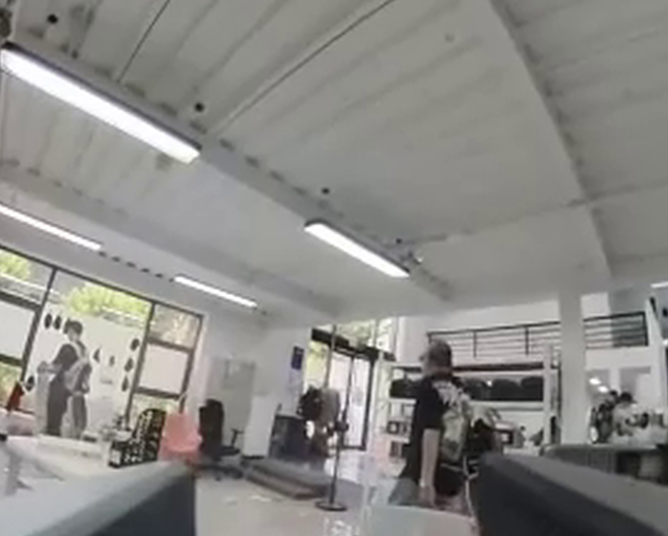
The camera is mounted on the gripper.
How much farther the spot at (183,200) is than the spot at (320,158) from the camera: 0.8 m.
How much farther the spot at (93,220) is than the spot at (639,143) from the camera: 1.7 m.
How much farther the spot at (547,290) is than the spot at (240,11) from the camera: 2.1 m.
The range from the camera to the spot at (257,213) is 3.5 m.
